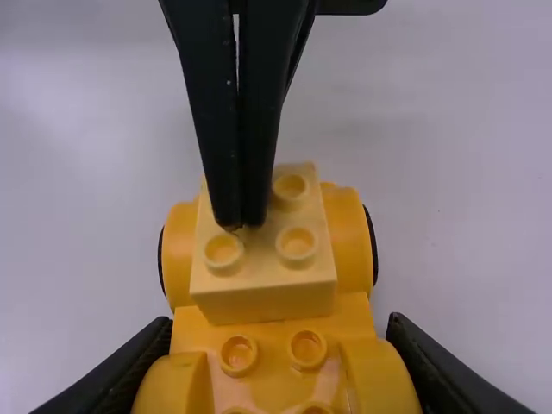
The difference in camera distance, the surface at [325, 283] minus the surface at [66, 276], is -5.2 cm.
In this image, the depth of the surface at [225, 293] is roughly 7.3 cm.
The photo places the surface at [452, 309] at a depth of 10.6 cm.
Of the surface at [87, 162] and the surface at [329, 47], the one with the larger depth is the surface at [329, 47].
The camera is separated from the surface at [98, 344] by 10.8 cm.
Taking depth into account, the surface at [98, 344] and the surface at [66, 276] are 3.2 cm apart.
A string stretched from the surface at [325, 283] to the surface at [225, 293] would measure 2.2 cm.
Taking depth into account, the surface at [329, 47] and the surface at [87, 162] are 15.4 cm apart.
